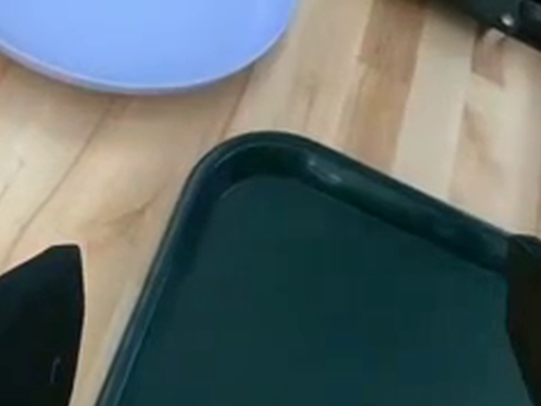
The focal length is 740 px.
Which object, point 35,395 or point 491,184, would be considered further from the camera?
point 491,184

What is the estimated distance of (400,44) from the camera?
21.85 inches

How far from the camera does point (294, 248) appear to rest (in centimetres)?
44.3

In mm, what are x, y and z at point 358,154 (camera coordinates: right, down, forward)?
(57, -32, 494)

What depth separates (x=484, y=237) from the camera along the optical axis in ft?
1.57

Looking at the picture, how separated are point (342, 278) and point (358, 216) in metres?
0.04

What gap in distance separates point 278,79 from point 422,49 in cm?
13.3

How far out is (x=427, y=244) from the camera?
0.48 metres

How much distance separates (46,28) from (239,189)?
0.496ft

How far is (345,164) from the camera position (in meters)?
0.46

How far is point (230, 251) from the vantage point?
1.396 feet

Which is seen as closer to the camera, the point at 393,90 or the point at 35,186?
the point at 35,186

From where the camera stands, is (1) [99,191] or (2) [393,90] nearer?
(1) [99,191]

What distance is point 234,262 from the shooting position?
1.391 feet

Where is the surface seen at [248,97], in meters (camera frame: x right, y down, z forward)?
(-0.015, -0.069, 0.481)

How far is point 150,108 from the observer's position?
44.9 cm

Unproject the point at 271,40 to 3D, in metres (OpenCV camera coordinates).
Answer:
(0.000, -0.103, 0.464)

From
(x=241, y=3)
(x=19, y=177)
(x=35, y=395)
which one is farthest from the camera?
(x=241, y=3)

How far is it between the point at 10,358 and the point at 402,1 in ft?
1.79

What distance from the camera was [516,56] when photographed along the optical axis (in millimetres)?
599

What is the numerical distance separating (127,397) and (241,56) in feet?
0.70

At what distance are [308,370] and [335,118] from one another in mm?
173

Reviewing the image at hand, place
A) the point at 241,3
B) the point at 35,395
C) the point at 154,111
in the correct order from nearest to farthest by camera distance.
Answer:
the point at 35,395 < the point at 154,111 < the point at 241,3
